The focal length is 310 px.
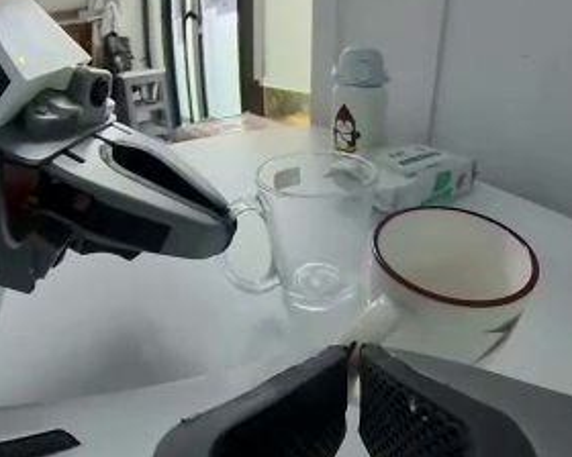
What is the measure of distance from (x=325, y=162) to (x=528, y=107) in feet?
1.42

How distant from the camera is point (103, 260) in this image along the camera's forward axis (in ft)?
1.00

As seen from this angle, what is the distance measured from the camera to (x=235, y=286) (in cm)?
26.7

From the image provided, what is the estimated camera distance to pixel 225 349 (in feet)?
0.69

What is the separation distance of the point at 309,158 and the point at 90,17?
4.41 meters

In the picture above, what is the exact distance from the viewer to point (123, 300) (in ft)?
0.84

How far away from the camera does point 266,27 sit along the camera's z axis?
148.8cm

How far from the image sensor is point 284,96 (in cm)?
159.6

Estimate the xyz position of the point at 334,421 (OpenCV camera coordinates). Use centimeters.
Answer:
(1.4, 6.7, 9.8)

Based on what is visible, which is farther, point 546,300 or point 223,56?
point 223,56

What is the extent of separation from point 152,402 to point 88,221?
11.4 cm

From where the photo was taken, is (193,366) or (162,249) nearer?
(162,249)

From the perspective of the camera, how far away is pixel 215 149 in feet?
1.97

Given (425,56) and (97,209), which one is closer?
(97,209)

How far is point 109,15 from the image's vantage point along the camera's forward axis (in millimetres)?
2937

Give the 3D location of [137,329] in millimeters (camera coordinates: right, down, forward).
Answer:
(-114, 78, 231)

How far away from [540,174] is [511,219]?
0.20 m

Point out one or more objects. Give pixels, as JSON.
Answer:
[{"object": "glass mug", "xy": [313, 221]}, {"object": "white mug", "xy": [456, 266]}]
